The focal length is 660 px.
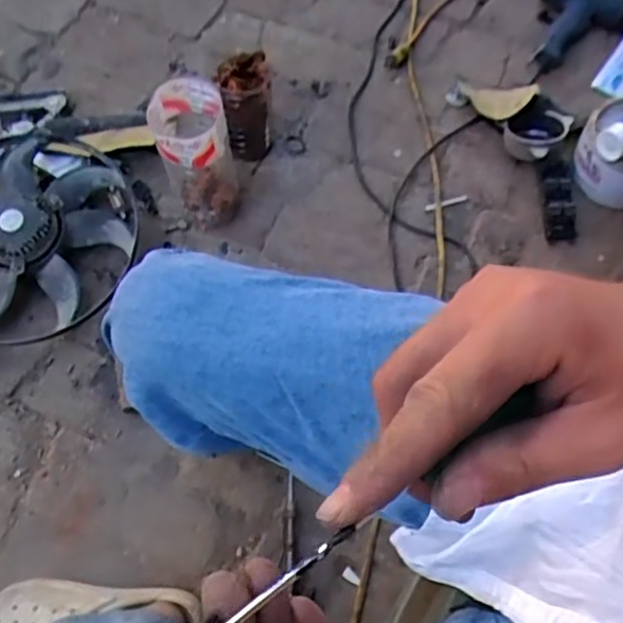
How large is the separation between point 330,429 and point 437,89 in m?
0.89

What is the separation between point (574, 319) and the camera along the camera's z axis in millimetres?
196

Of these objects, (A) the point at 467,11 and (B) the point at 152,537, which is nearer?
(B) the point at 152,537

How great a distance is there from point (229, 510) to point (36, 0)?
3.308ft

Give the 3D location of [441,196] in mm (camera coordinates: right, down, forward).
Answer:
(212, -188, 1083)

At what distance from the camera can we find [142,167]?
1.11 meters

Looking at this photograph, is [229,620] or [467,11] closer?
[229,620]

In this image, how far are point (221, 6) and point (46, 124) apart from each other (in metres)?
0.42

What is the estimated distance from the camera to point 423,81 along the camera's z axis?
1195 millimetres

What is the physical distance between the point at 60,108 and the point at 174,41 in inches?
9.91

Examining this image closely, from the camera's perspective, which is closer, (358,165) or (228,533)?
(228,533)

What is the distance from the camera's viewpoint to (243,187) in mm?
1080

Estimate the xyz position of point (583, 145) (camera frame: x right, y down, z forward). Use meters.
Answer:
(0.431, -0.263, 1.053)

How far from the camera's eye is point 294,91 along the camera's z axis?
3.893 feet

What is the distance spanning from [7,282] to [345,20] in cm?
76.2

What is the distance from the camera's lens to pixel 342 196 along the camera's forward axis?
1083 mm

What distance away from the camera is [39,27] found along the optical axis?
4.058 feet

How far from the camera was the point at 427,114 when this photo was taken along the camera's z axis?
3.799 feet

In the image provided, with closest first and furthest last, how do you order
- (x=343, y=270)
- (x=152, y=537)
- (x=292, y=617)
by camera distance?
(x=292, y=617) < (x=152, y=537) < (x=343, y=270)

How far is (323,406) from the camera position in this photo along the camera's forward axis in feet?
1.49

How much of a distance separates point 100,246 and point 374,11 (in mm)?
672

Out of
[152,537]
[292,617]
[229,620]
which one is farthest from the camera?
[152,537]

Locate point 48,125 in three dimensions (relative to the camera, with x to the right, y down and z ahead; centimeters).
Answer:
(-44.9, -31.7, 113.0)
